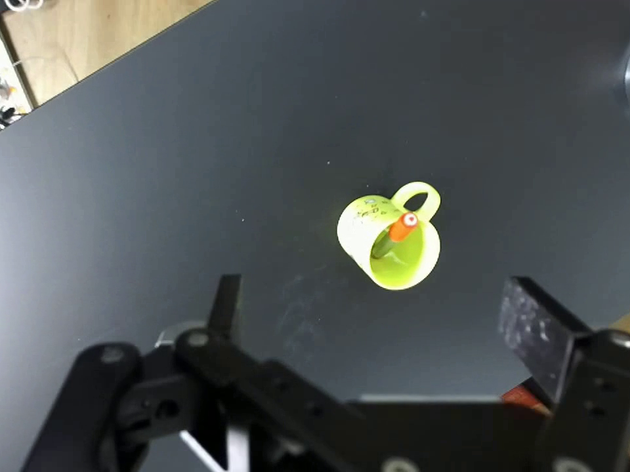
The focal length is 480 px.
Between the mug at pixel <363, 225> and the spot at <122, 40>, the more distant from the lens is the spot at <122, 40>.
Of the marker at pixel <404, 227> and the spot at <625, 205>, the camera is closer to the marker at pixel <404, 227>.
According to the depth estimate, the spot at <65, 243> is 0.513 metres from the camera.
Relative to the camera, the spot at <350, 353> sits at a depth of 0.671 metres.
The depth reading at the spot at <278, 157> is 0.551 metres.
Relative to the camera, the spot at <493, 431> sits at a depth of 0.090 metres.
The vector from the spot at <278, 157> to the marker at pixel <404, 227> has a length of 0.166 metres.
